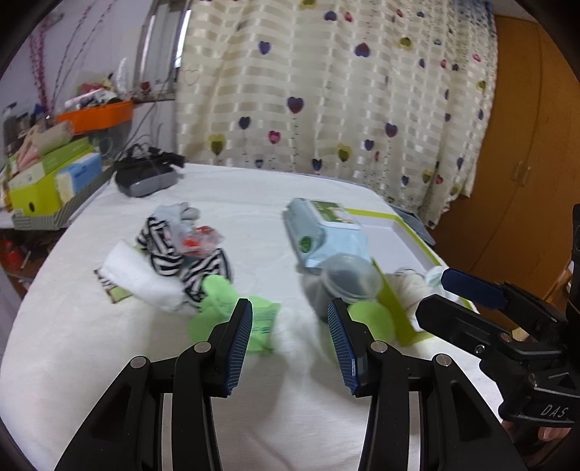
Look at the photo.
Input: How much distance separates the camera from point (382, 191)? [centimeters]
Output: 97.4 cm
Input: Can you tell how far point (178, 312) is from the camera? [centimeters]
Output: 21.8 cm
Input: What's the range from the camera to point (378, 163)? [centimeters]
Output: 87.2 cm
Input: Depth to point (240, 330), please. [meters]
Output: 0.092 m
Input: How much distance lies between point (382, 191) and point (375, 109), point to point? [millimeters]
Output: 412 mm
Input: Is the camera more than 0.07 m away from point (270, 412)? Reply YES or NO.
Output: YES
